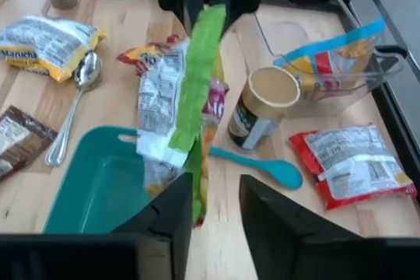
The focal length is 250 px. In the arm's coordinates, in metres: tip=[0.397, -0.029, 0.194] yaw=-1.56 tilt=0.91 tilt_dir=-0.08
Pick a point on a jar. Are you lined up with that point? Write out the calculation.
Jar: at (261, 107)
Going straight down, the gripper lands at: (179, 250)
Error right in the image: about 0.074 m
Error up in the image: about 0.128 m
Image right, in the arm's axes = (cos(yaw), sin(yaw)) = (cos(-1.56), sin(-1.56)) = (0.011, -1.000)
Image up, in the arm's axes = (-sin(yaw), cos(yaw)) = (1.000, 0.011)
Move = error right * image right + error up * image up = 0.074 * (0.011, -1.000) + 0.128 * (1.000, 0.011) = (0.129, -0.073) m
New position = tip + move = (0.397, -0.029) + (0.129, -0.073) = (0.526, -0.102) m
Length of the move = sqrt(0.129^2 + (-0.073)^2) = 0.148 m
Lined up (within 0.02 m)? 0.148 >= 0.02, so no
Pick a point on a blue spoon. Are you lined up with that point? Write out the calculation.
Blue spoon: at (260, 165)
Going straight down, the gripper lands at: (179, 250)
Error right in the image: about 0.104 m
Error up in the image: about 0.108 m
Image right, in the arm's axes = (cos(yaw), sin(yaw)) = (cos(-1.56), sin(-1.56)) = (0.011, -1.000)
Image up, in the arm's axes = (-sin(yaw), cos(yaw)) = (1.000, 0.011)
Move = error right * image right + error up * image up = 0.104 * (0.011, -1.000) + 0.108 * (1.000, 0.011) = (0.109, -0.103) m
New position = tip + move = (0.397, -0.029) + (0.109, -0.103) = (0.506, -0.132) m
Length of the move = sqrt(0.109^2 + (-0.103)^2) = 0.150 m
Lined up (within 0.02 m)? 0.150 >= 0.02, so no
